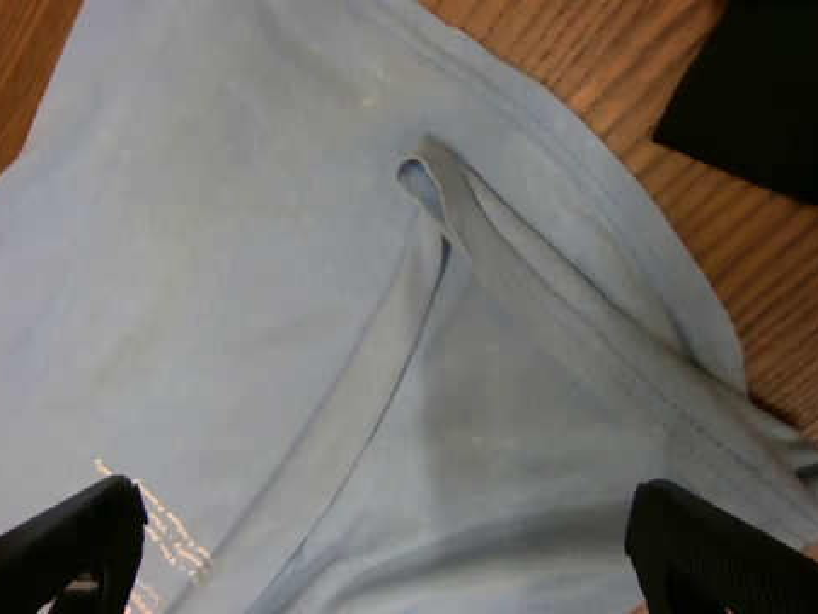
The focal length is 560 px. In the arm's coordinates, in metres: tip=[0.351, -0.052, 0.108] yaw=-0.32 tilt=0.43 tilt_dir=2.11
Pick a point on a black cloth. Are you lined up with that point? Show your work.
Black cloth: pixel (801, 110)
Where the gripper would land: (489, 354)
Error right in the picture: about 0.087 m
Error up in the picture: about 0.080 m
Picture right, in the arm's axes = (cos(yaw), sin(yaw)) = (cos(-0.32), sin(-0.32)) = (0.949, -0.315)
Picture up, in the arm's axes = (-sin(yaw), cos(yaw)) = (0.315, 0.949)
Move = error right * picture right + error up * picture up = 0.087 * (0.949, -0.315) + 0.080 * (0.315, 0.949) = (0.108, 0.049) m
New position = tip + move = (0.351, -0.052) + (0.108, 0.049) = (0.459, -0.003) m
Length of the move = sqrt(0.108^2 + 0.049^2) = 0.119 m
Lined up (within 0.02 m)? 0.119 >= 0.02, so no
